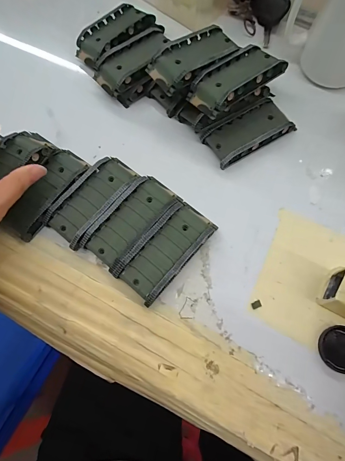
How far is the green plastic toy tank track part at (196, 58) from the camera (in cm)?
29.9
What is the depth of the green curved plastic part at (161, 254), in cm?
26.8
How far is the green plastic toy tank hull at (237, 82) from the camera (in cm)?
29.2
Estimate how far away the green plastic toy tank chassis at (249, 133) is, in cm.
31.0
